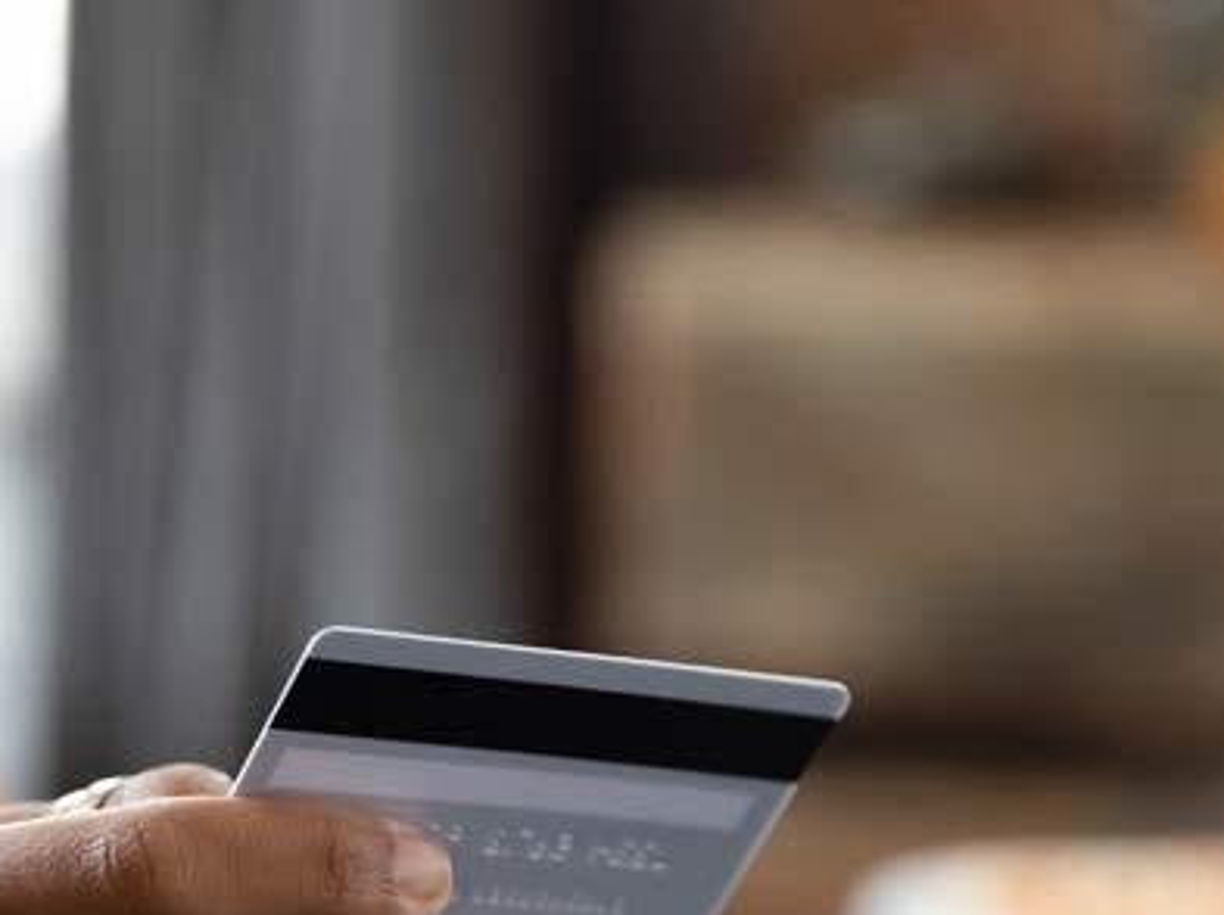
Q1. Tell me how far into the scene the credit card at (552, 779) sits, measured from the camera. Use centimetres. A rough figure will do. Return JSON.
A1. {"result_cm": 78}

